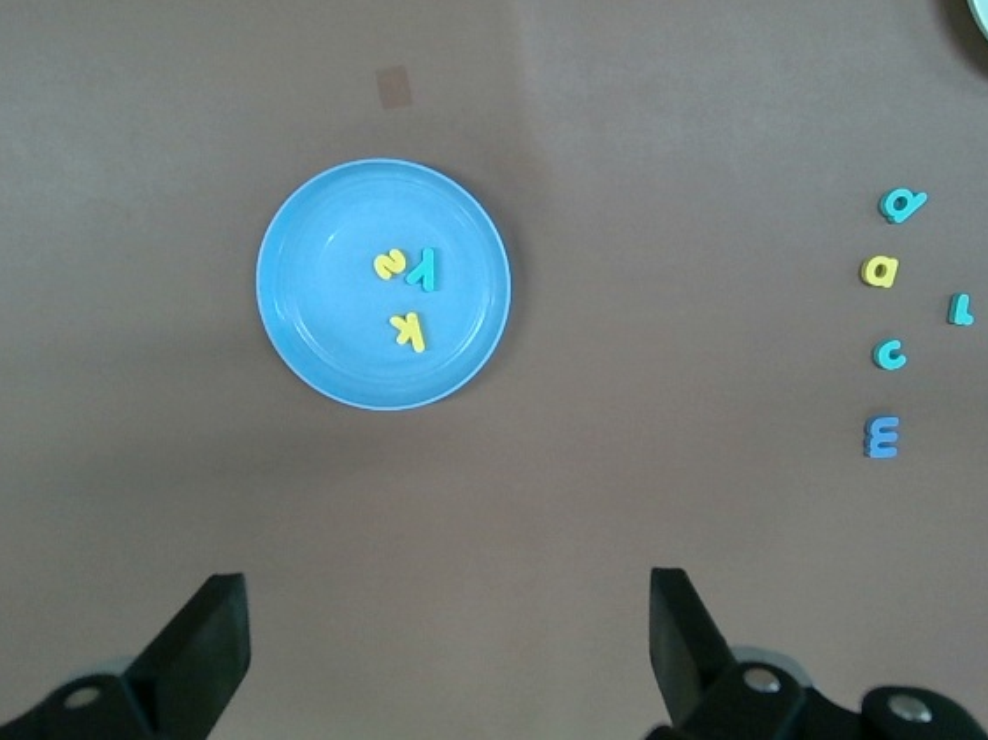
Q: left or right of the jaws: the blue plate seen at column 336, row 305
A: Left
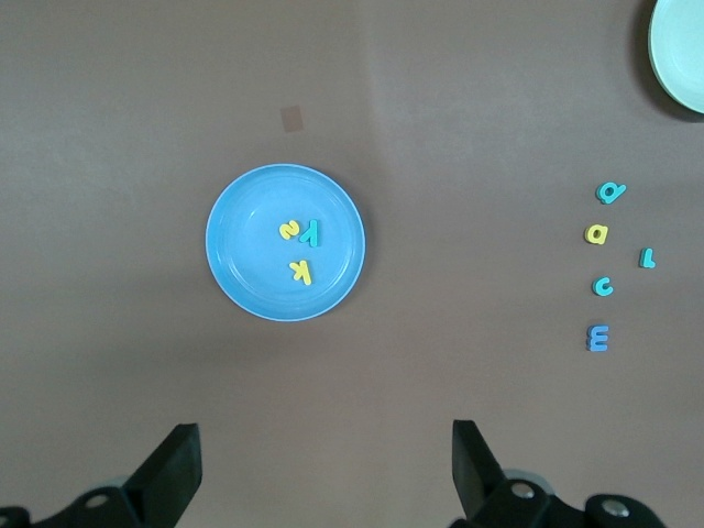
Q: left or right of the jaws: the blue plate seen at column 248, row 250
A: Left
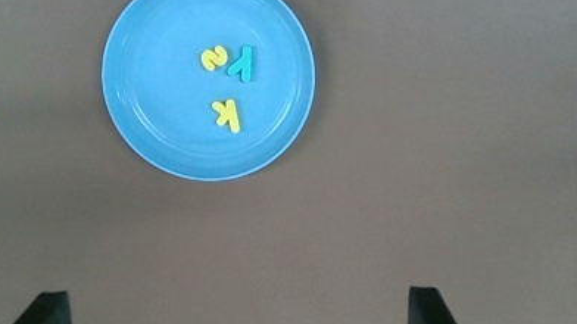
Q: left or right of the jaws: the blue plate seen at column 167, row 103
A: Left
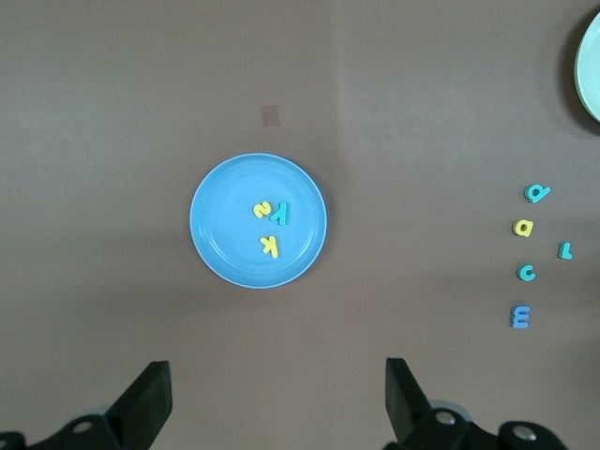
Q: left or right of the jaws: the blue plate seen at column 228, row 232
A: Left
